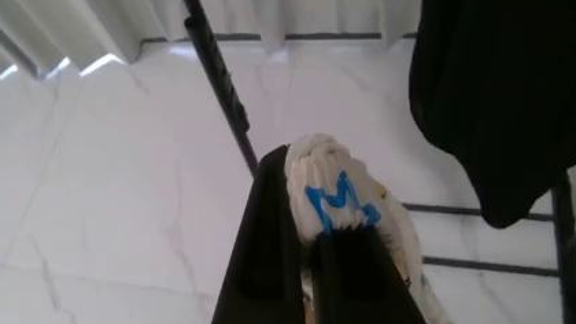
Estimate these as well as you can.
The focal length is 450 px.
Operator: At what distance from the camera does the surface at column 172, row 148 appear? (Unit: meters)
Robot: About 1.425 meters.
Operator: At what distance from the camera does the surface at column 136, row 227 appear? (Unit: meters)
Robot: About 1.302 meters.
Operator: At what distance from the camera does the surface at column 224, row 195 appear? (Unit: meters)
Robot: About 1.316 meters.
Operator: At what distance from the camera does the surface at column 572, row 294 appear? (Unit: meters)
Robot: About 1.048 meters.
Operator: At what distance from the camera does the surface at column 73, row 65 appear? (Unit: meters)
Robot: About 1.676 meters.
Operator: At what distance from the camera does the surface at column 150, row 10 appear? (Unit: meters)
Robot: About 1.558 meters.
